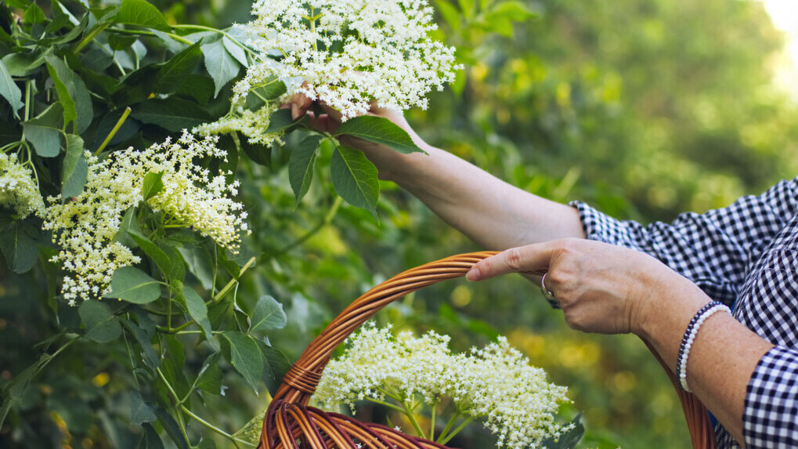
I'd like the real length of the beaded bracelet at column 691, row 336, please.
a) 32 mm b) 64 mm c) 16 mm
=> b) 64 mm
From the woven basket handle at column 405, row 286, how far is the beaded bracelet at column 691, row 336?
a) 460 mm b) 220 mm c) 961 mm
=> b) 220 mm
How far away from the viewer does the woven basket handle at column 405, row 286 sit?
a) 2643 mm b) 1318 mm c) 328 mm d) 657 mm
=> d) 657 mm
